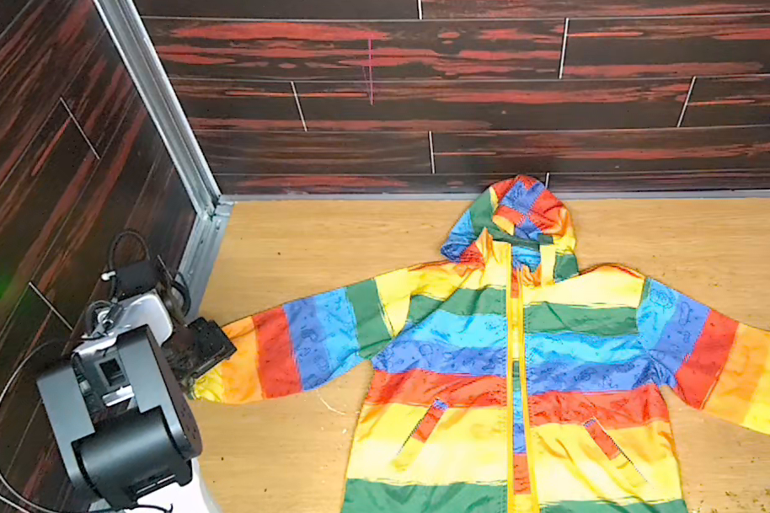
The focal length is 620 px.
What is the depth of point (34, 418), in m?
0.786
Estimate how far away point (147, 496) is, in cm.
53.5
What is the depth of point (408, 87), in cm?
105.0
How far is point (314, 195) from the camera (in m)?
1.249
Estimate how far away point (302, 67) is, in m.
1.014
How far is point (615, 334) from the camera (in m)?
1.019
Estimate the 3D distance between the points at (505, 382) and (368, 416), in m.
0.216
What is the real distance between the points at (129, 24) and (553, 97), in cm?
67.7
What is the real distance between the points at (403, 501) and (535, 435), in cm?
21.1
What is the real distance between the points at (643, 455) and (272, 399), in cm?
56.0
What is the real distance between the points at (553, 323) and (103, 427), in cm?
68.0
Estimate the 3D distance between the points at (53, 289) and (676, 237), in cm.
100.5
